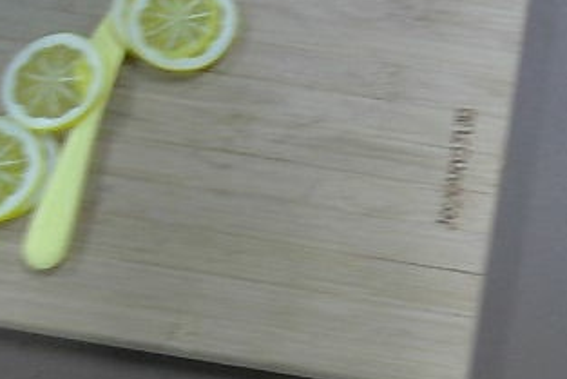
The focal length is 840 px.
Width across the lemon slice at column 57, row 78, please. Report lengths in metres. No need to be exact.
0.06 meters

